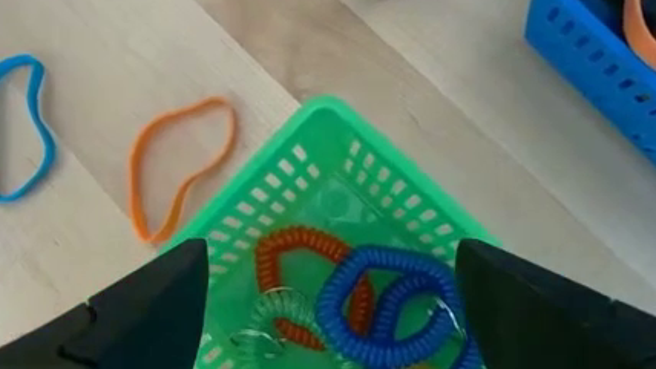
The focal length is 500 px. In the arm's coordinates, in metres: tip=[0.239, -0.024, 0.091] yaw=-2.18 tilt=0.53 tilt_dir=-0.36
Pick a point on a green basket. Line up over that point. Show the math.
Green basket: pixel (318, 156)
Going straight down, the gripper lands at: (351, 259)
Error right in the image ~ -0.012 m
Error up in the image ~ 0.039 m
Image right, in the arm's axes = (cos(yaw), sin(yaw)) = (cos(-2.18), sin(-2.18)) = (-0.572, -0.820)
Image up, in the arm's axes = (-sin(yaw), cos(yaw)) = (0.820, -0.572)
Move = error right * image right + error up * image up = -0.012 * (-0.572, -0.820) + 0.039 * (0.820, -0.572) = (0.039, -0.012) m
Goal = tip + move = (0.239, -0.024) + (0.039, -0.012) = (0.278, -0.036) m
Length of the move = sqrt(0.039**2 + (-0.012)**2) = 0.041 m
Lined up before the move (within 0.02 m)? 0.041 >= 0.02, so no
